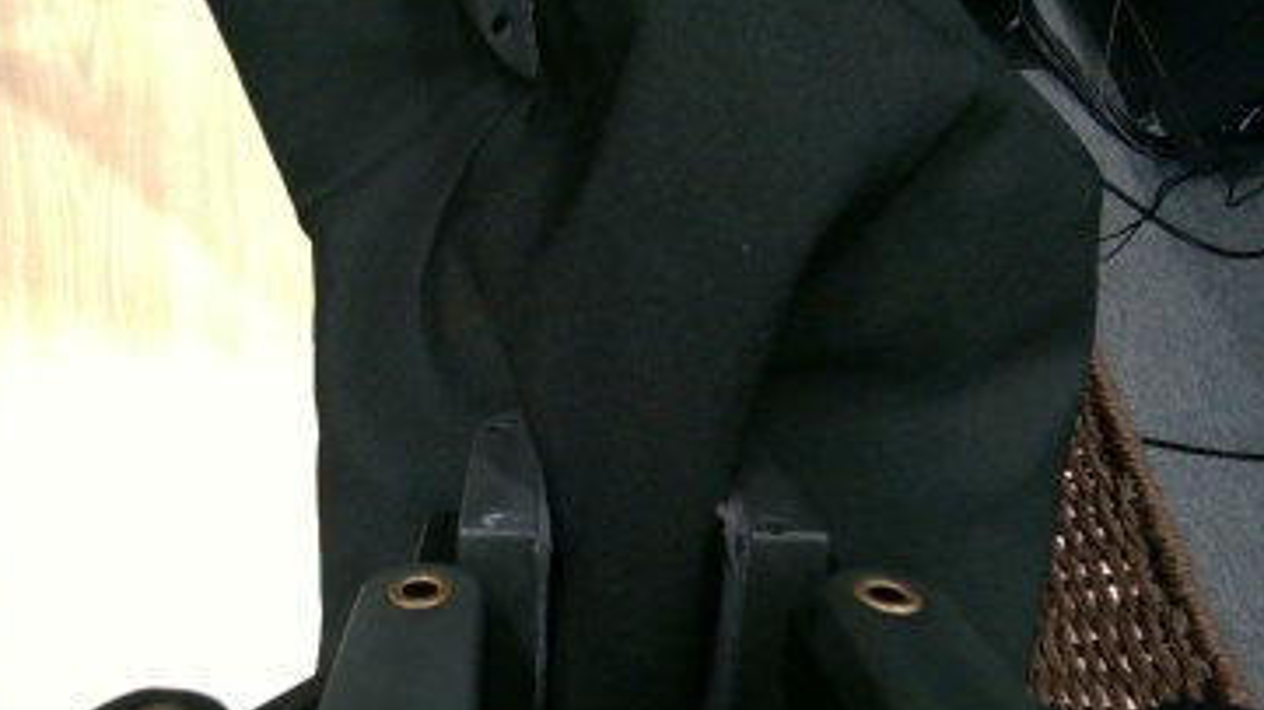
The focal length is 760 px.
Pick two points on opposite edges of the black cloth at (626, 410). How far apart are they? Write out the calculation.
Actual size ≈ 10.8 cm
Endpoints: (320, 410), (1073, 410)
Size in the image = 1073 - 320 = 753 px
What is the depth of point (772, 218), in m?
0.079
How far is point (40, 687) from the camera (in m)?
0.331
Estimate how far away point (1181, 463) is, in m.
1.196
